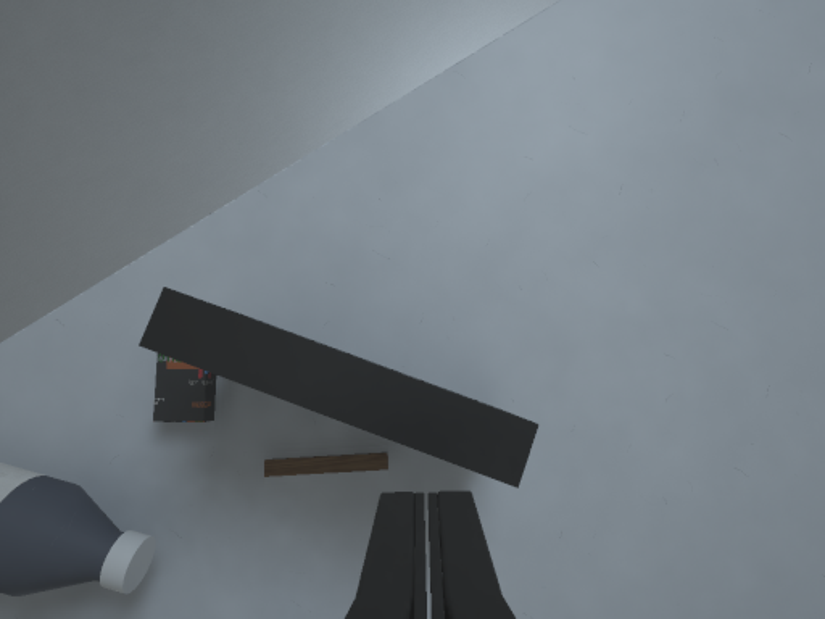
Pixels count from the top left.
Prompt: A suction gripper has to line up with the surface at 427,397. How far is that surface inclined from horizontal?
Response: 0 degrees

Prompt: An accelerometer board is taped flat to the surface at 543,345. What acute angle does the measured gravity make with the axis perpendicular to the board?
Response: 0 degrees

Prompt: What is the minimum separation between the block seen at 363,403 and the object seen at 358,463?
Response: 22 millimeters

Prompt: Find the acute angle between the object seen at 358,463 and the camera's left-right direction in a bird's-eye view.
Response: 3 degrees

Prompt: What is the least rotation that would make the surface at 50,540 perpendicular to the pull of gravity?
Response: 33 degrees

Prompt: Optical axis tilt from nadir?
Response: 7 degrees

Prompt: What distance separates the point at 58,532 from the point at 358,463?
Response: 163 millimeters

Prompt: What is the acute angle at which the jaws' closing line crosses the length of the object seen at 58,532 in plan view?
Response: 16 degrees

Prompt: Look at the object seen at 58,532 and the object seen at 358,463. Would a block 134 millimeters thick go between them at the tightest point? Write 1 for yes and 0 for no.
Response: 0

